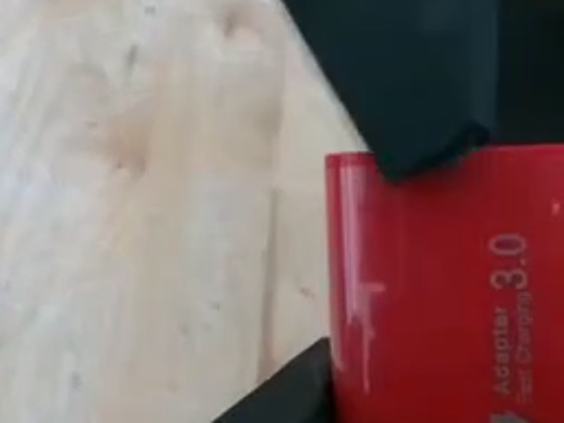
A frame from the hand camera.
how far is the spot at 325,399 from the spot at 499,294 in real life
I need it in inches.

1.0 in

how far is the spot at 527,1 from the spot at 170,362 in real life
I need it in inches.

6.3 in

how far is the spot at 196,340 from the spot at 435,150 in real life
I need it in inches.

7.1 in

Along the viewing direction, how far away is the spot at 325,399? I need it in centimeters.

8.5 cm

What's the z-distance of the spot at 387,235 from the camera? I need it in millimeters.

83 mm

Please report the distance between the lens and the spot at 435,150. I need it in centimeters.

7.8 cm

